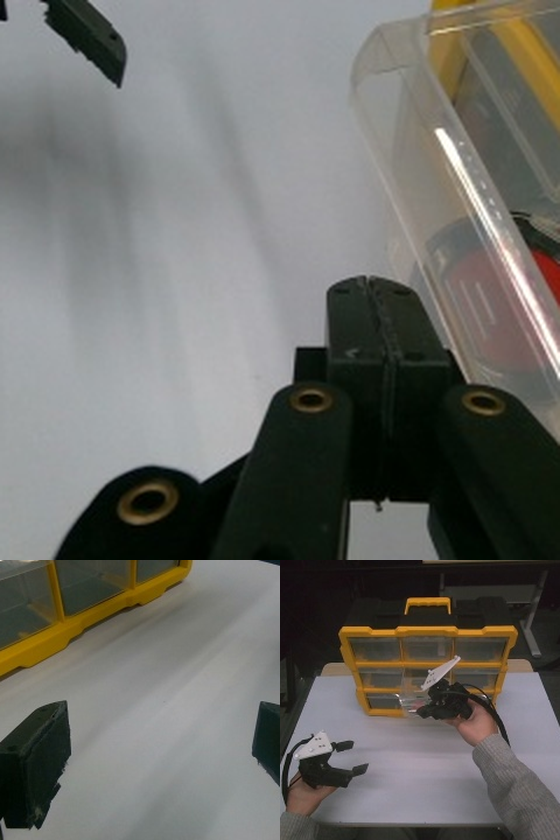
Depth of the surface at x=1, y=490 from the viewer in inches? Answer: 9.8 inches.
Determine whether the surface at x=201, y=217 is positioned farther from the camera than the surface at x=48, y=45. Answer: No.
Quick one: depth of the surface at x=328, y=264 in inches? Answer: 11.7 inches.
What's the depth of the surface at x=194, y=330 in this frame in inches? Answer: 11.1 inches.
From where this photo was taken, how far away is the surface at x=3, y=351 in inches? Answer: 11.0 inches.
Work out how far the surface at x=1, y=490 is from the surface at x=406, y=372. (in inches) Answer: 9.5 inches.
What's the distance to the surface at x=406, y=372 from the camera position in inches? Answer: 3.2 inches.
